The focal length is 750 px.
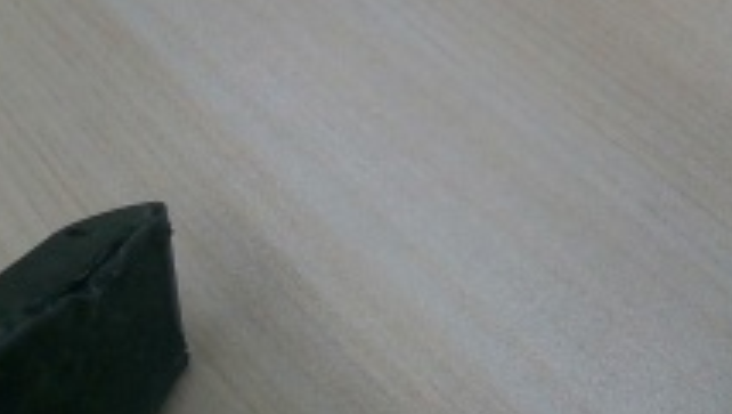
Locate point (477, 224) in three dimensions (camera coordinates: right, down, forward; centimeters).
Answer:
(1.6, 0.2, 10.7)

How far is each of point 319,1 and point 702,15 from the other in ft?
0.213

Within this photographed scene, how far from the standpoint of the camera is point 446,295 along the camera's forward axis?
0.338 feet

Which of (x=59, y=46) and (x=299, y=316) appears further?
(x=59, y=46)

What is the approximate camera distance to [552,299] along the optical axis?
0.101m

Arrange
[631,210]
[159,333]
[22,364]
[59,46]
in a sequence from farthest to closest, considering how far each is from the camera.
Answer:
[59,46] → [631,210] → [159,333] → [22,364]

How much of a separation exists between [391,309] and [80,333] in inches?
1.72

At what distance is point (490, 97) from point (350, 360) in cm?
4.6

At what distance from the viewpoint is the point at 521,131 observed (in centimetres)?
11.2

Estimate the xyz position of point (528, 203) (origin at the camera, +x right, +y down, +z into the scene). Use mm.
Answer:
(24, 0, 107)

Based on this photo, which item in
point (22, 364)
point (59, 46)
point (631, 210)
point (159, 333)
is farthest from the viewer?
point (59, 46)

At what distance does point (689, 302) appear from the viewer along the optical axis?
0.099m

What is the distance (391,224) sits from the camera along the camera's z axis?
0.108 meters

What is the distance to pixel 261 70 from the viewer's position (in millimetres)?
122

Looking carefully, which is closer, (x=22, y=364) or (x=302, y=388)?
(x=22, y=364)

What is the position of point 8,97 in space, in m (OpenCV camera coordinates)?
(-0.056, -0.018, 0.125)

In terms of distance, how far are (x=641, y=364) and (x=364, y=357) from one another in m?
0.037

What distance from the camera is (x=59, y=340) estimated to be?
6.8 cm

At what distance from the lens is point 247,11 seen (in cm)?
12.8

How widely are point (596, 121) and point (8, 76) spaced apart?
9.5 centimetres

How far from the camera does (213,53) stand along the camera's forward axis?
0.410ft

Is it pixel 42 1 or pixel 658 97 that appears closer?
pixel 658 97

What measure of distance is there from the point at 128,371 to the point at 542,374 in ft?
0.166
